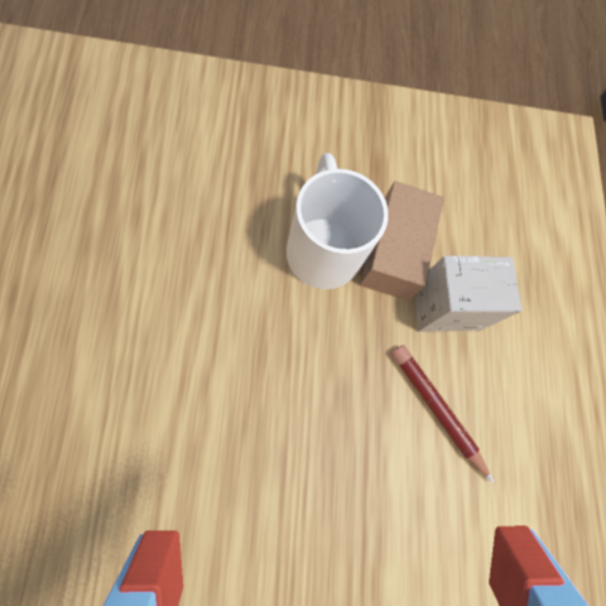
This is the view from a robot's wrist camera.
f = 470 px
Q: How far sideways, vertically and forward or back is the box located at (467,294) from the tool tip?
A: right by 0.134 meters / up by 0.003 meters / forward by 0.287 meters
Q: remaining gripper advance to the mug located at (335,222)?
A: 0.392 meters
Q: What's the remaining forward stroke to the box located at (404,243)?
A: 0.340 meters
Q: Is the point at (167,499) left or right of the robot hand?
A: left
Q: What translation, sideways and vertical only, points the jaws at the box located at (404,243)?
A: right by 0.089 meters / up by 0.041 meters
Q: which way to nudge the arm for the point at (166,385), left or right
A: left
